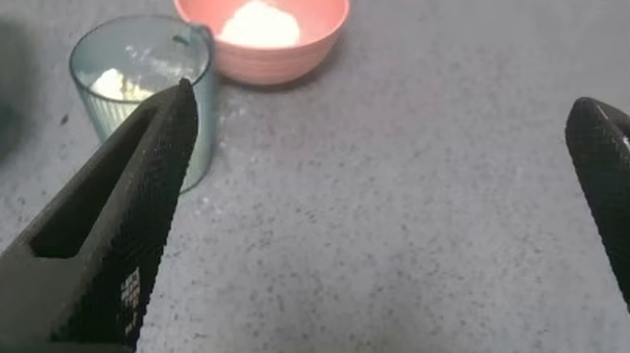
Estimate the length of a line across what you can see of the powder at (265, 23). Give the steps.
Real span ≈ 6.7 cm
Opposite edges: (227, 23), (297, 23)
Span in pixels = 297 - 227 = 70 px
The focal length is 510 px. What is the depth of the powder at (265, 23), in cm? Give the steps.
Distance = focal length × real span / span in pixels = 510 × 6.7 / 70 = 48.8 cm
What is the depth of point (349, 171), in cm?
41.2
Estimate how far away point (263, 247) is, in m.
0.358
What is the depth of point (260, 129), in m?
0.429
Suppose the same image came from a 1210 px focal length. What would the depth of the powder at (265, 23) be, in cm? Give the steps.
Distance = focal length × real span / span in pixels = 1210 × 6.7 / 70 = 115.8 cm
